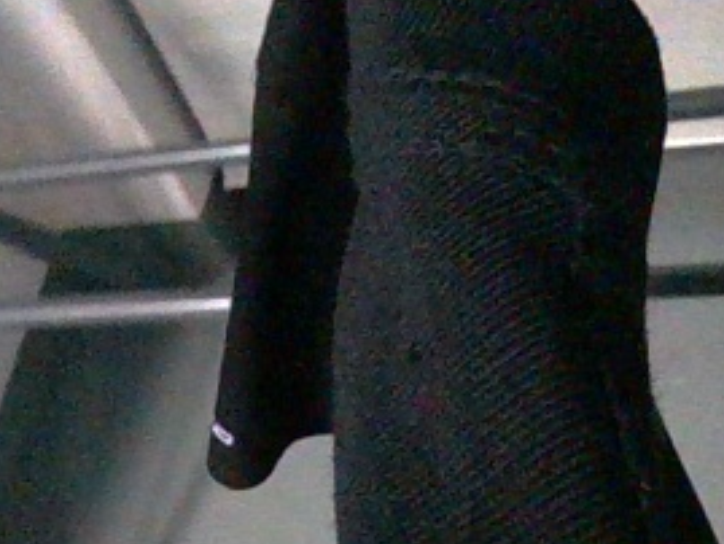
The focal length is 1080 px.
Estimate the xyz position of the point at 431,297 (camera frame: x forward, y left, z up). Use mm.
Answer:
(73, -5, -2)

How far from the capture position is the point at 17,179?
1.066 m

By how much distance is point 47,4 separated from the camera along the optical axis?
1.331m

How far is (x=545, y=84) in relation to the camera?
8.5cm

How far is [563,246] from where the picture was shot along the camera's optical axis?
0.077m

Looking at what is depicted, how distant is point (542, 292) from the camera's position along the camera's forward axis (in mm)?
73

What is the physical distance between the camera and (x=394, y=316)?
7.4 centimetres

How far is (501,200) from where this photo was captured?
0.077m

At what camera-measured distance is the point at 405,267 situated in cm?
7.5

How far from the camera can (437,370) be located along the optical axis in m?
0.071
